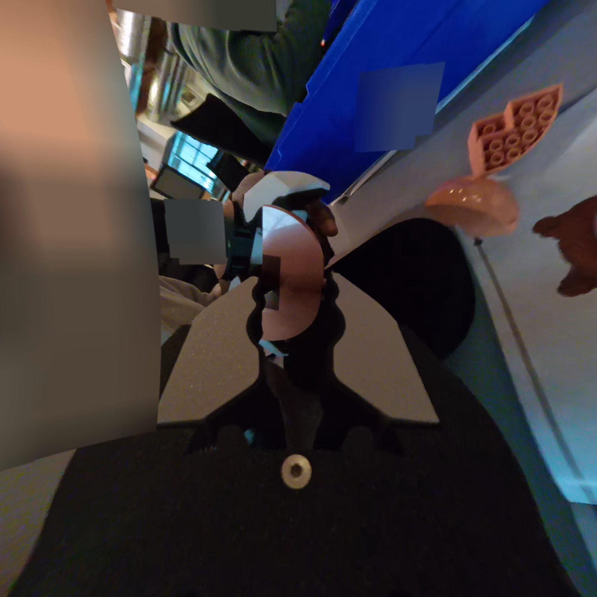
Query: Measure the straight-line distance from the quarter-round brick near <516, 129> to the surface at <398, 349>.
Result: They're about 0.169m apart.
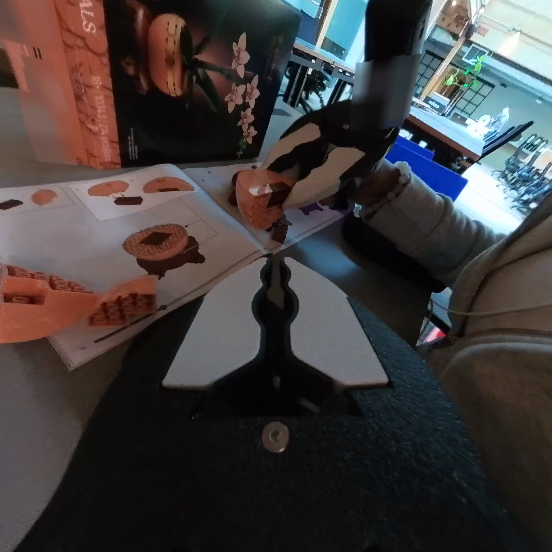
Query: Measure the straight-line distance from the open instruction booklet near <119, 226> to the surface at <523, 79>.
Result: They're about 6.995m apart.
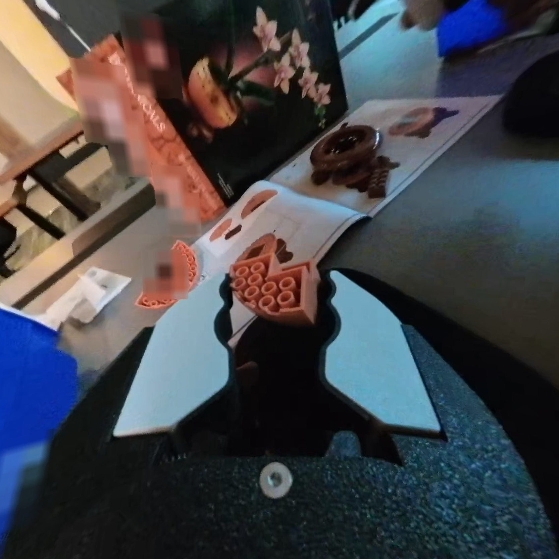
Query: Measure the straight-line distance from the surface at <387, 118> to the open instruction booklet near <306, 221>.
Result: They're about 0.202m apart.
